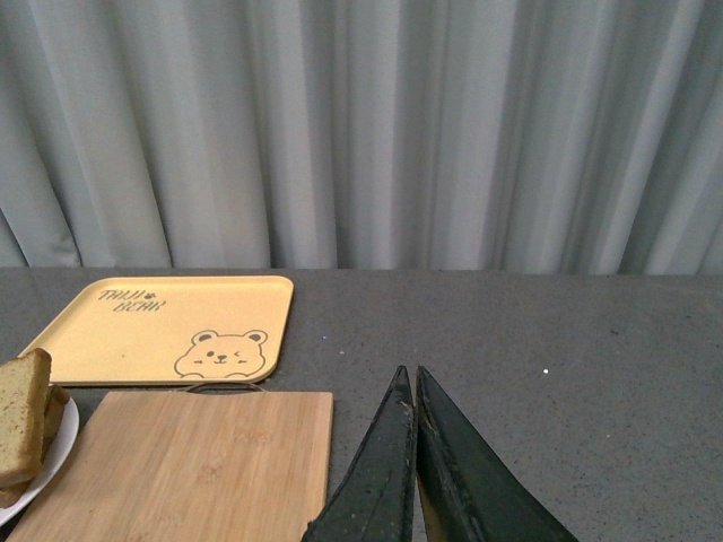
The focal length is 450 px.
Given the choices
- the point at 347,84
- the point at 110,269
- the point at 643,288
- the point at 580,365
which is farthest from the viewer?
the point at 110,269

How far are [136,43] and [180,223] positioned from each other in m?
0.256

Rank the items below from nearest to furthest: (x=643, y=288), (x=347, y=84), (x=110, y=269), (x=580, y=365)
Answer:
(x=580, y=365) < (x=347, y=84) < (x=643, y=288) < (x=110, y=269)

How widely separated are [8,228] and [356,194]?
56.0 centimetres

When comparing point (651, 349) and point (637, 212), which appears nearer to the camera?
point (651, 349)

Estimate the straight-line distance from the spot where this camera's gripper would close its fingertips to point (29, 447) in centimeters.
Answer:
39.3

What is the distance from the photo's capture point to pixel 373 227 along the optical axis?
731mm

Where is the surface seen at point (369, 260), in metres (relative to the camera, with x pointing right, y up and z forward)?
(0.013, 0.027, 0.764)

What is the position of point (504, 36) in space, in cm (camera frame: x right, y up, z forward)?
(18.0, 30.3, 56.4)

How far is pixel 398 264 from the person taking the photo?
0.759 metres

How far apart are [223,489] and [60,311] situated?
433 millimetres

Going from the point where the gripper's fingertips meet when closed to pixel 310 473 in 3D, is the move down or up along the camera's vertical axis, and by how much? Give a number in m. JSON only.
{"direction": "down", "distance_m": 0.146}

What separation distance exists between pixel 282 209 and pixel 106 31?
0.323m

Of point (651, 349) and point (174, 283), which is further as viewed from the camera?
point (174, 283)

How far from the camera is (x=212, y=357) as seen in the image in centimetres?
54.5

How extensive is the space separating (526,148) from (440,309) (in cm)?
28.0

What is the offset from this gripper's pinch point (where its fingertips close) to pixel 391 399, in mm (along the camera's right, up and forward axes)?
(-2, -1, -15)

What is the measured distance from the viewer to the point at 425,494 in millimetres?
83

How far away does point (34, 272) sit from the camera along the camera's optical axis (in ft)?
2.413

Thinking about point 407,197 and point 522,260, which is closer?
point 407,197

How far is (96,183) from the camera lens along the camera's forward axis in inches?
25.58

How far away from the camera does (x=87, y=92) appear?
584 millimetres

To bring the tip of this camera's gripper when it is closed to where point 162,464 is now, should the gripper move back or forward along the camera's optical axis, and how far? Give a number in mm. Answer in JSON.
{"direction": "forward", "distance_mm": 298}

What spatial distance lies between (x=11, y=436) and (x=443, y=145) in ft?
1.998

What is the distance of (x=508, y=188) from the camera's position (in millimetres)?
704

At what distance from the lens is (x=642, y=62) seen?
1.943ft

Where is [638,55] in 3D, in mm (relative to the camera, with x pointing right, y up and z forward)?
(368, 294, 592)
